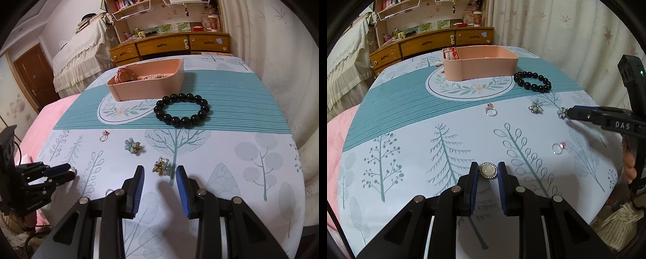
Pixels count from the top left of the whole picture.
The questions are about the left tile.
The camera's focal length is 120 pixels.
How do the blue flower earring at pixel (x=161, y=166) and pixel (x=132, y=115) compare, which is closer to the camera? the blue flower earring at pixel (x=161, y=166)
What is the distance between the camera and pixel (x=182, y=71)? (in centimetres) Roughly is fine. 27 cm
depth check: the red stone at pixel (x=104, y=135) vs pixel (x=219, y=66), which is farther pixel (x=219, y=66)
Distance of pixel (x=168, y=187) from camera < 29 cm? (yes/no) yes
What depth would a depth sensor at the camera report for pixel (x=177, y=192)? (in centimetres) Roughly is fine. 13 cm
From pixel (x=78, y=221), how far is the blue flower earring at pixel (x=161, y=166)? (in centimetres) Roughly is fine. 11 cm
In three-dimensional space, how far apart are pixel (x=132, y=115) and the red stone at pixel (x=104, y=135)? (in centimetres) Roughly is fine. 7 cm
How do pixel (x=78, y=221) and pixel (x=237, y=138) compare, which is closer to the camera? pixel (x=78, y=221)
